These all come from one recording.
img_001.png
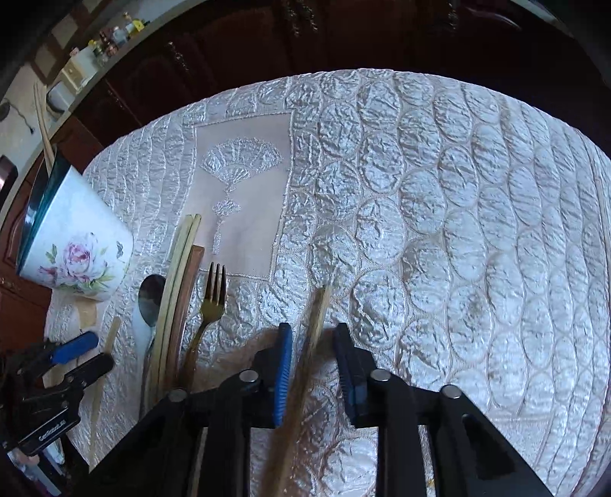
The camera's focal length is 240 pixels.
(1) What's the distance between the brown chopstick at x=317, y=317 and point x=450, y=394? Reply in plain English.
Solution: Taking depth into account, the brown chopstick at x=317, y=317 and point x=450, y=394 are 8.1 centimeters apart.
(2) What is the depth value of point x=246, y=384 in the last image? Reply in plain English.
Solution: The range from the camera to point x=246, y=384 in the last image is 7.3 centimeters.
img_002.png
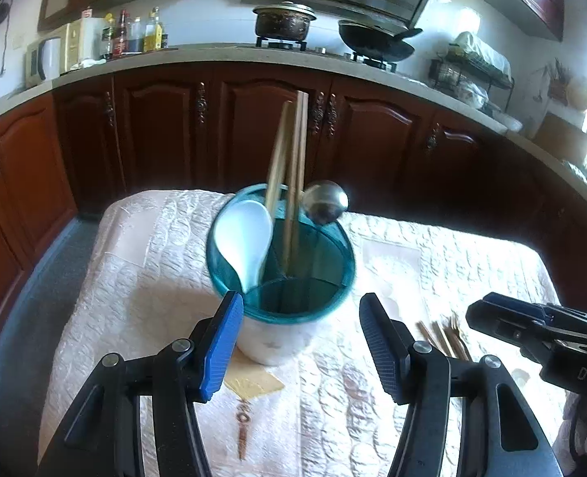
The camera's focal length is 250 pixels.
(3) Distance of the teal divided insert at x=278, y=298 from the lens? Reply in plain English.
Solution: The camera's distance to the teal divided insert at x=278, y=298 comes out to 22.0 centimeters.
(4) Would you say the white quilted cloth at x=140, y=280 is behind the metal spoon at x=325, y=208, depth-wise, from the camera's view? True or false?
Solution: true
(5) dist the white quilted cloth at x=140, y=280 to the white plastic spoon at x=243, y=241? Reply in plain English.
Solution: The distance from the white quilted cloth at x=140, y=280 to the white plastic spoon at x=243, y=241 is 16.5 centimeters.
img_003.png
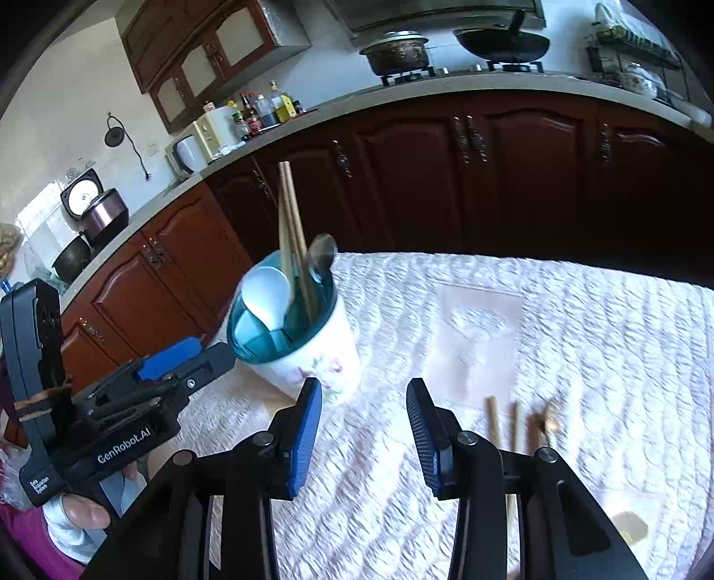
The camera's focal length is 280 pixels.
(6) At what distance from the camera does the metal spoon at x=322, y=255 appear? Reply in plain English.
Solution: The distance between the lens and the metal spoon at x=322, y=255 is 24.6 centimeters.
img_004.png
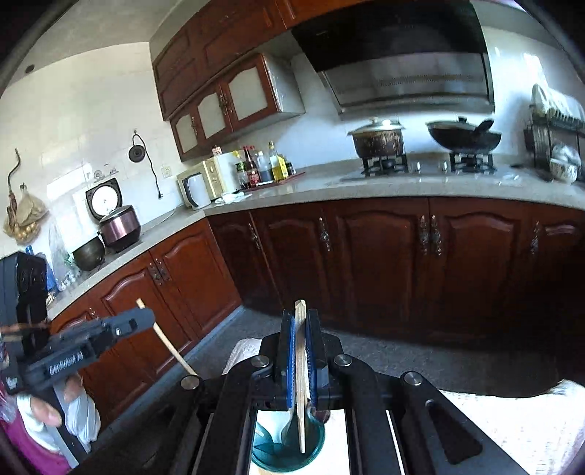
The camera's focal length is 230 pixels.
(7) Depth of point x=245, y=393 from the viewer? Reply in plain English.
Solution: Along the camera's viewing axis, point x=245, y=393 is 6.4 centimeters out.
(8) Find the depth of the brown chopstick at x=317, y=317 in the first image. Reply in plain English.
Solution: From where the picture was taken, the brown chopstick at x=317, y=317 in the first image is about 12.7 centimeters away.
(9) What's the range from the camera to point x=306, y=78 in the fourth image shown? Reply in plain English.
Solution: The image puts point x=306, y=78 in the fourth image shown at a depth of 105.4 centimeters.
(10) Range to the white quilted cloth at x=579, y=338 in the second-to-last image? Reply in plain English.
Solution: In camera coordinates, the white quilted cloth at x=579, y=338 in the second-to-last image has a depth of 21.9 centimeters.
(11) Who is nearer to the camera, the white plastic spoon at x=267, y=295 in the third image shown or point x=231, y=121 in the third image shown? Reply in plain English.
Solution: The white plastic spoon at x=267, y=295 in the third image shown and point x=231, y=121 in the third image shown differ in depth, and the closer of them is the white plastic spoon at x=267, y=295 in the third image shown.
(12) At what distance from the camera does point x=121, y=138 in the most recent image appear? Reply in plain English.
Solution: The z-distance from the camera to point x=121, y=138 in the most recent image is 109.5 centimeters.
